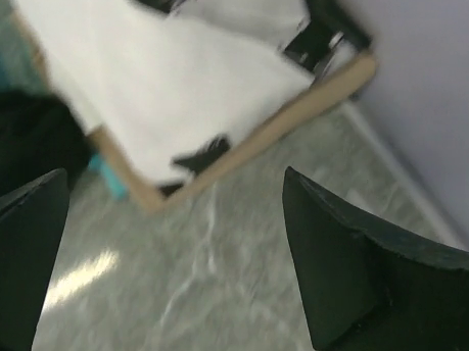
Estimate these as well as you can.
Estimate how far from the lens the white cloth seen at [172, 84] is. Write numbers in words.
=> thirty-one centimetres
